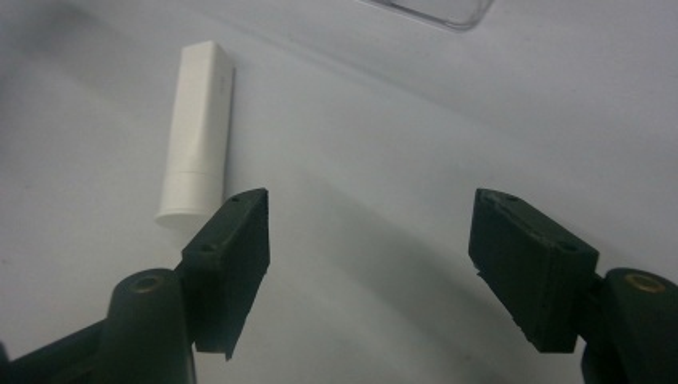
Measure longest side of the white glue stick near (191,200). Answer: approx. 9.0 cm
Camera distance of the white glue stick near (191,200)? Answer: approx. 13.8 cm
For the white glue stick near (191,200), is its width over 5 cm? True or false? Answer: false
